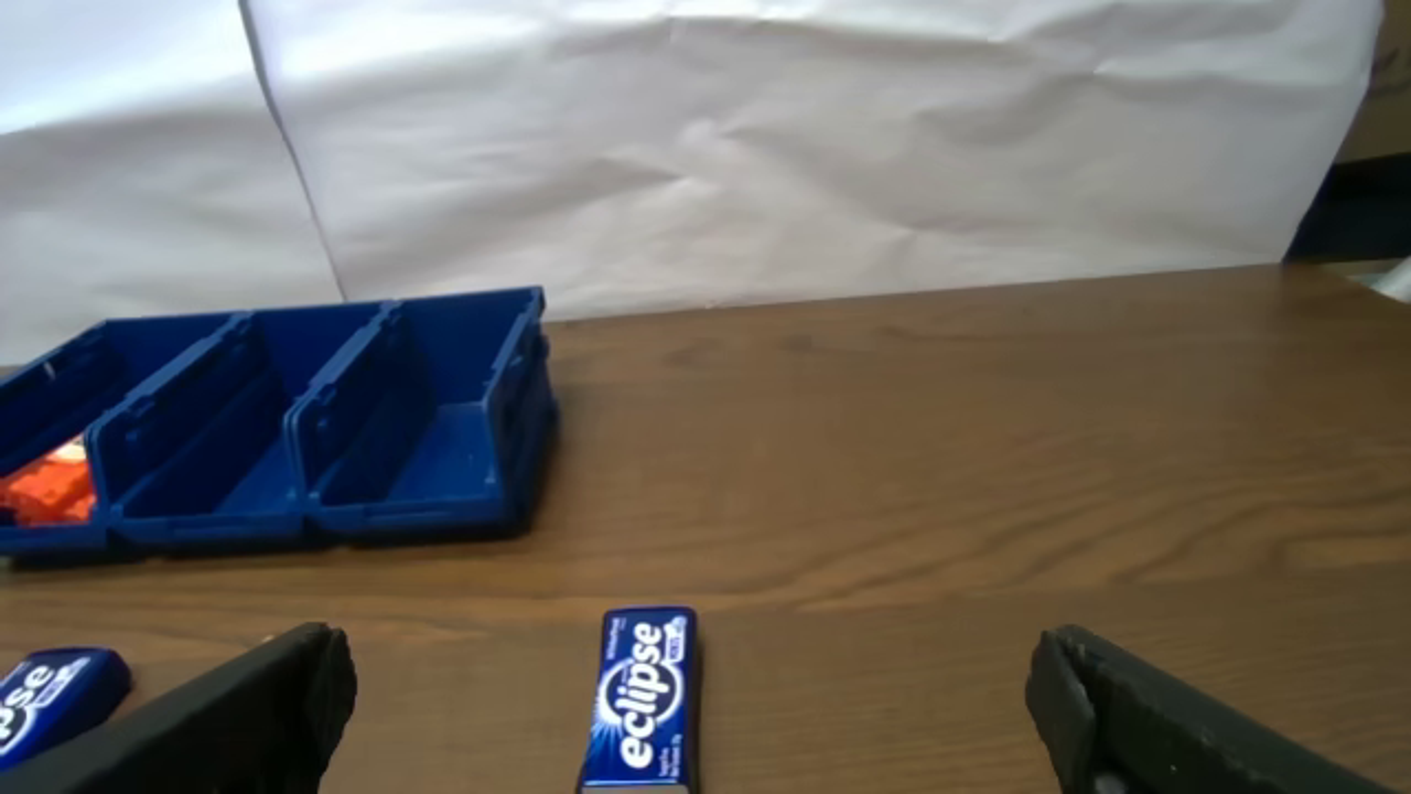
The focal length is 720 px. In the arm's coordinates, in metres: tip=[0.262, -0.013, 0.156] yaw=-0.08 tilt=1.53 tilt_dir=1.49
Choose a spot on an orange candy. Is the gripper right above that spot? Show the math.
Orange candy: pixel (45, 486)
Where the gripper would land: below the picture
Offset right in the picture ~ -0.362 m
Offset up in the picture ~ 0.226 m
Picture right, in the arm's axes = (cos(yaw), sin(yaw)) = (cos(-0.08), sin(-0.08)) = (0.997, -0.080)
Picture up, in the arm's axes = (-sin(yaw), cos(yaw)) = (0.080, 0.997)
Move = offset right * picture right + offset up * picture up = -0.362 * (0.997, -0.080) + 0.226 * (0.080, 0.997) = (-0.343, 0.254) m
Goal = tip + move = (0.262, -0.013) + (-0.343, 0.254) = (-0.081, 0.241) m
Length of the move = sqrt((-0.343)**2 + 0.254**2) = 0.427 m
Lined up (within 0.02 m)? 0.427 >= 0.02, so no
